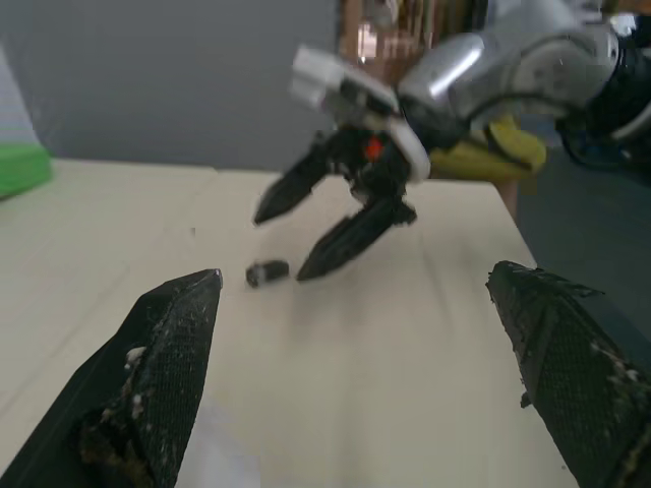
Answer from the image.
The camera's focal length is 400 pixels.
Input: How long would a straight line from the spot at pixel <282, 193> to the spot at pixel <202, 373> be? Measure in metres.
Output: approx. 0.206 metres
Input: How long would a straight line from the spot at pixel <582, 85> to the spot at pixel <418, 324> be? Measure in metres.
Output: approx. 0.194 metres
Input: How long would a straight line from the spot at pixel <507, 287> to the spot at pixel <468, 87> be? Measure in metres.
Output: approx. 0.202 metres
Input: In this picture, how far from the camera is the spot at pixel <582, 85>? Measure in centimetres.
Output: approx. 24.8 centimetres
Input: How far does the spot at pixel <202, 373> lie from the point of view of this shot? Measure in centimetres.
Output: approx. 8.8 centimetres
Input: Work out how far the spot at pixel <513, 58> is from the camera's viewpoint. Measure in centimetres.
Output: approx. 24.4 centimetres
